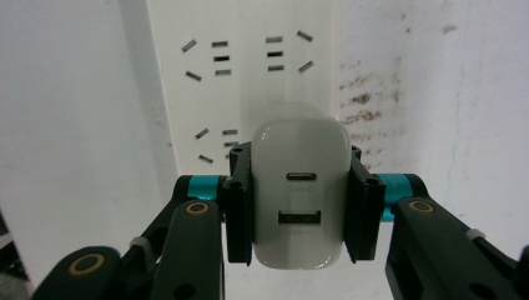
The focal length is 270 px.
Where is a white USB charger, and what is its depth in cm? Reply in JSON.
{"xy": [300, 200], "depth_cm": 8.8}
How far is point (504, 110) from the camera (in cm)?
16.6
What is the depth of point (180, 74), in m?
0.129
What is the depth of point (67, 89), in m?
0.158
